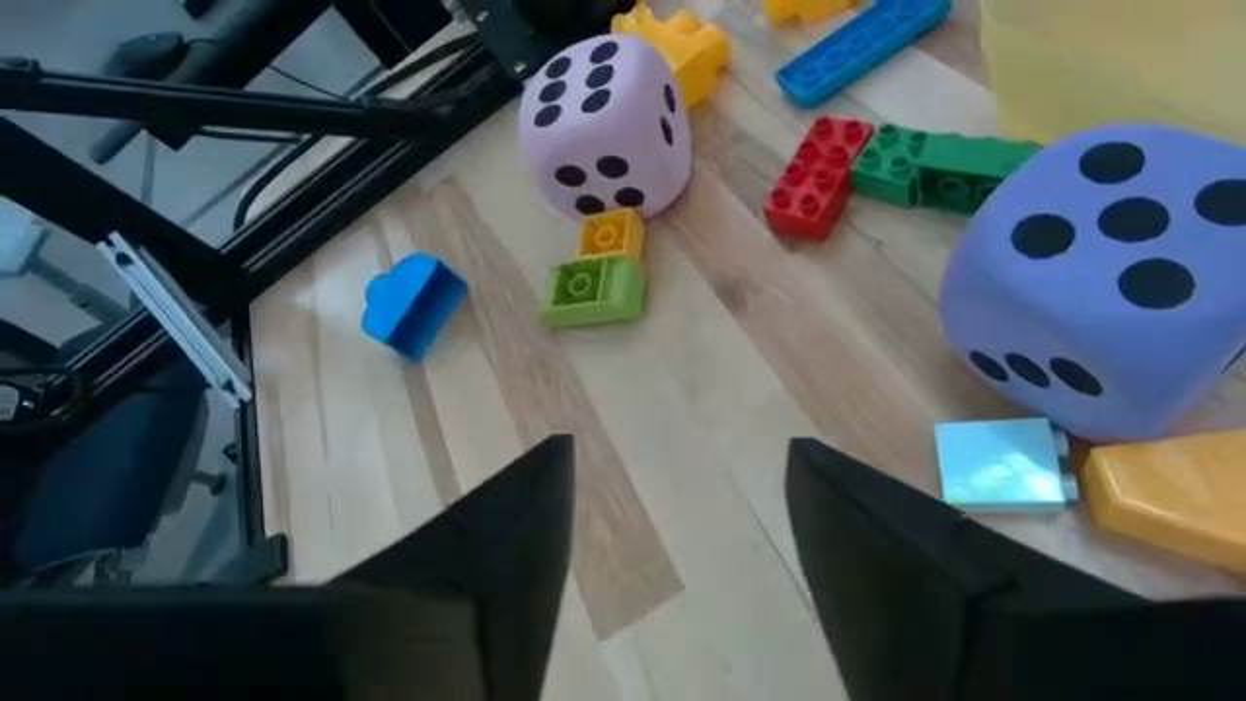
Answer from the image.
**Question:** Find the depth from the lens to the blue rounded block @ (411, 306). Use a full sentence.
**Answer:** From the viewpoint of this photo, the blue rounded block @ (411, 306) is 0.399 m away.

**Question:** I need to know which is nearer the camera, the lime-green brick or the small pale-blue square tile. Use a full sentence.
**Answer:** Measured from the camera, the closer of the lime-green brick and the small pale-blue square tile is the small pale-blue square tile.

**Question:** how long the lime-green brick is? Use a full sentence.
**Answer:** The real-world length of the lime-green brick comes to approximately 0.054 m.

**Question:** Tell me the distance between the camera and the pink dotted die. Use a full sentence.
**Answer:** By my estimate, the pink dotted die is 0.323 m from the camera.

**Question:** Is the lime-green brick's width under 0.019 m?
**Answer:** No.

